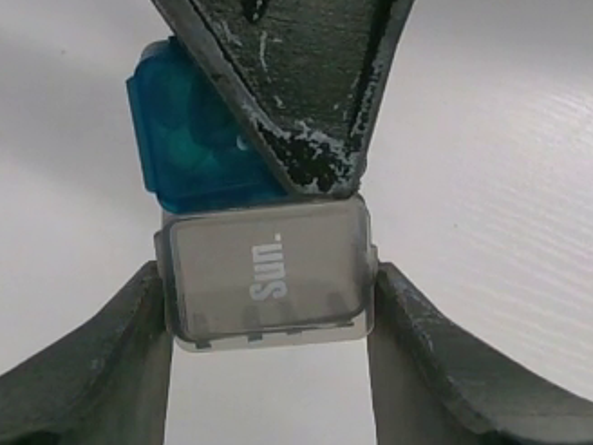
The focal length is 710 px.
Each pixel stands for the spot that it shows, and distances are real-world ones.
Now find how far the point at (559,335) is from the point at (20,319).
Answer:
Best guess: 11.0 inches.
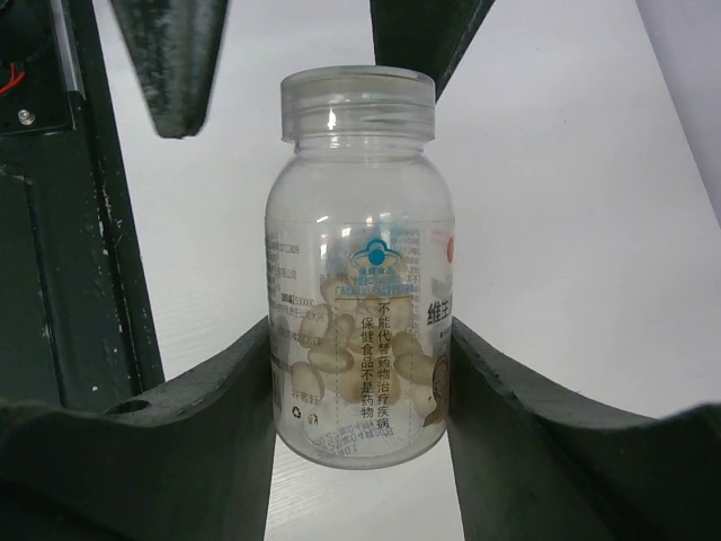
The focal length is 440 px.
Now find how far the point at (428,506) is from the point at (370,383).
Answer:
Best guess: 16.0 inches.
